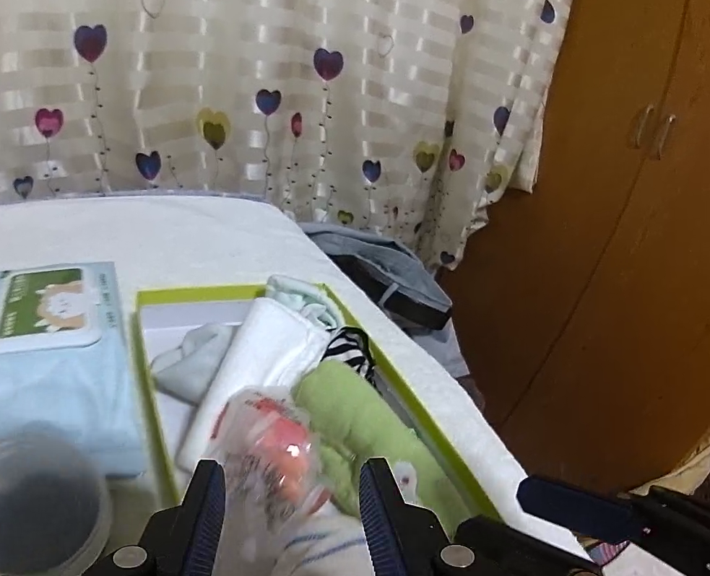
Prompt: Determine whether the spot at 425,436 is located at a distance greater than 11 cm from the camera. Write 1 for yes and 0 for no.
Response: 1

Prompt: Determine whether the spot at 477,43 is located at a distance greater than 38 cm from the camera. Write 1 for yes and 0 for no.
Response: 1

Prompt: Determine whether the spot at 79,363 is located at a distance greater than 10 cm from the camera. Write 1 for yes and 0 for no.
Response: 1

